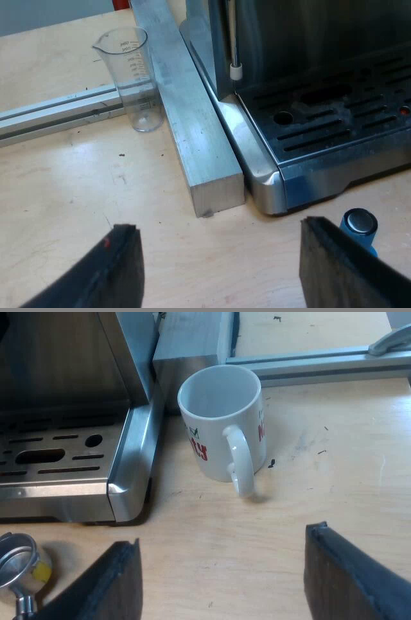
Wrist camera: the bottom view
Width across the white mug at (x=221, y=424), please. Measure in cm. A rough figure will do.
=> My estimate is 8 cm.
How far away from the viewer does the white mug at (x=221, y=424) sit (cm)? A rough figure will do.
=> Its depth is about 36 cm.
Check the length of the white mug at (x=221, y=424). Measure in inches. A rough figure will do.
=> 5 in, roughly.
